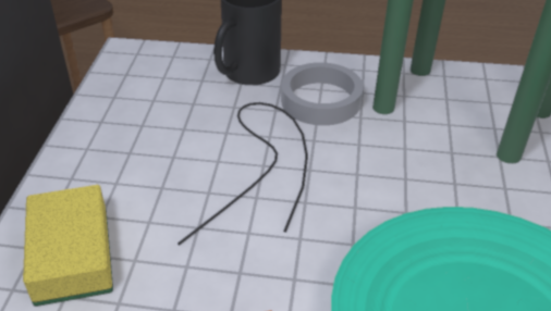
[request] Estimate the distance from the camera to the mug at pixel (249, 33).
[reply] 77.2 centimeters.
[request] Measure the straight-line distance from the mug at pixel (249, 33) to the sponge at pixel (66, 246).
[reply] 34.3 centimeters.
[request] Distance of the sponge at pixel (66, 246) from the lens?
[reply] 56.4 centimeters.
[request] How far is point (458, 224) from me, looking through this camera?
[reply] 61.9 centimeters.
